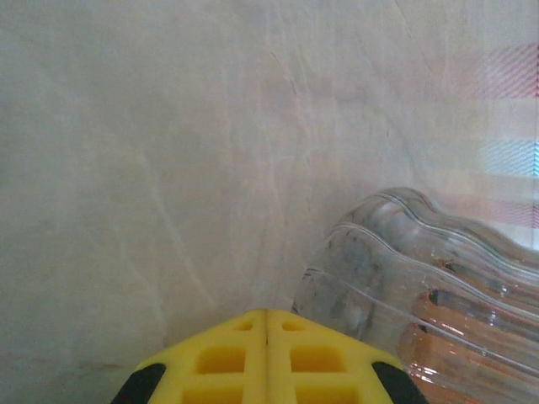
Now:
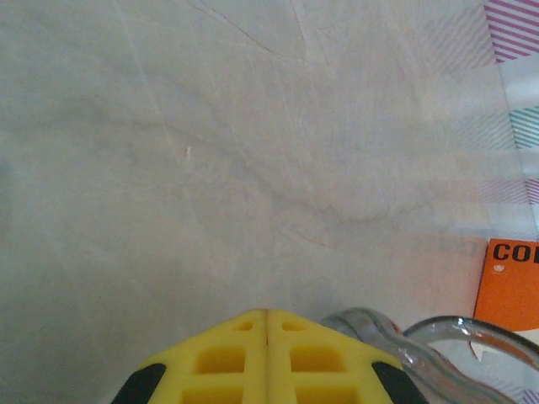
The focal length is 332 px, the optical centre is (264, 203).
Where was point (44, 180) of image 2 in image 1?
[342, 134]
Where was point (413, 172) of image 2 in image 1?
[474, 176]
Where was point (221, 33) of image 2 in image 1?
[414, 52]
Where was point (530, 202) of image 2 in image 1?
[533, 226]
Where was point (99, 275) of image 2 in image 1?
[347, 200]
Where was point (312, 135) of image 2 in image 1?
[436, 134]
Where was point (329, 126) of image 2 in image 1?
[444, 129]
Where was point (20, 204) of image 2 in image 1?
[333, 146]
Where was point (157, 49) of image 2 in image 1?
[390, 59]
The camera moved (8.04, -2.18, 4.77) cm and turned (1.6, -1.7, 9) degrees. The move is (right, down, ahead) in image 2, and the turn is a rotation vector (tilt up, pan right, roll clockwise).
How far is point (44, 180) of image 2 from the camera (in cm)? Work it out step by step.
Match in image 1: (342, 134)
Lens distortion: small
With the camera's turn undone = (342, 134) rotated by (-1.6, 1.7, -9) degrees = (341, 131)
Parallax in x = 341 - 44 = 297 px
Pixels from centre = 341 - 264 = 77 px
Depth = (focal length * move right - pixels from centre * move ahead) / parallax = (332 * 8.04 - 77 * 4.77) / 297 = (2669.28 - 367.29) / 297 = 2301.99 / 297 = 7.8 cm
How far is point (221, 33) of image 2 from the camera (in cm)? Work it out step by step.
Match in image 1: (414, 52)
Lens distortion: small
With the camera's turn undone = (414, 52) rotated by (-1.6, 1.7, -9) degrees = (399, 39)
Parallax in x = 399 - 221 = 178 px
Pixels from centre = 399 - 264 = 135 px
Depth = (focal length * move right - pixels from centre * move ahead) / parallax = (332 * 8.04 - 135 * 4.77) / 178 = (2669.28 - 643.95) / 178 = 2025.33 / 178 = 11.4 cm
